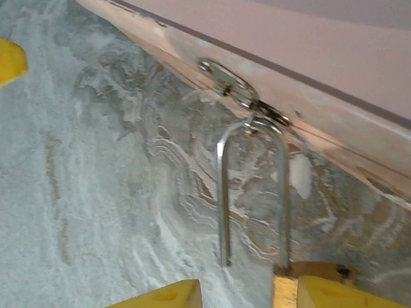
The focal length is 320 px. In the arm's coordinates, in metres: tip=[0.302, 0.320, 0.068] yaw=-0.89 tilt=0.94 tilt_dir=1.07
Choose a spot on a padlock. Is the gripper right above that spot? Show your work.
Padlock: at (285, 307)
Where the gripper would land: (281, 295)
Error right in the image ≈ 0.000 m
Error up in the image ≈ -0.004 m
Image right, in the arm's axes = (cos(yaw), sin(yaw)) = (cos(-0.89), sin(-0.89)) = (0.629, -0.777)
Image up, in the arm's axes = (-sin(yaw), cos(yaw)) = (0.777, 0.629)
Move = error right · image right + error up · image up = 0.000 · (0.629, -0.777) + (-0.004) · (0.777, 0.629) = (-0.003, -0.003) m
Goal = tip + move = (0.302, 0.320) + (-0.003, -0.003) = (0.299, 0.317) m
Length of the move = √((-0.003)² + (-0.003)²) = 0.004 m
Lined up (within 0.02 m)? 0.004 < 0.02, so yes
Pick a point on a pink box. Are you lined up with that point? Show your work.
Pink box: at (376, 98)
Where the gripper would land: (281, 295)
Error right in the image ≈ 0.045 m
Error up in the image ≈ 0.029 m
Image right, in the arm's axes = (cos(yaw), sin(yaw)) = (cos(-0.89), sin(-0.89)) = (0.629, -0.777)
Image up, in the arm's axes = (-sin(yaw), cos(yaw)) = (0.777, 0.629)
Move = error right · image right + error up · image up = 0.045 · (0.629, -0.777) + 0.029 · (0.777, 0.629) = (0.051, -0.017) m
Goal = tip + move = (0.302, 0.320) + (0.051, -0.017) = (0.353, 0.303) m
Length of the move = √(0.051² + (-0.017)²) = 0.054 m
Lined up (within 0.02 m)? 0.054 ≥ 0.02, so no
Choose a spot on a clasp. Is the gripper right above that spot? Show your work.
Clasp: at (229, 77)
Where the gripper would land: (281, 295)
Error right in the image ≈ 0.012 m (measured in the arm's xy plane; from this camera angle, the point appears left of the landing spot)
Error up in the image ≈ 0.052 m
Image right, in the arm's axes = (cos(yaw), sin(yaw)) = (cos(-0.89), sin(-0.89)) = (0.629, -0.777)
Image up, in the arm's axes = (-sin(yaw), cos(yaw)) = (0.777, 0.629)
Move = error right · image right + error up · image up = 0.012 · (0.629, -0.777) + 0.052 · (0.777, 0.629) = (0.048, 0.023) m
Goal = tip + move = (0.302, 0.320) + (0.048, 0.023) = (0.350, 0.343) m
Length of the move = √(0.048² + 0.023²) = 0.053 m
Lined up (within 0.02 m)? 0.053 ≥ 0.02, so no
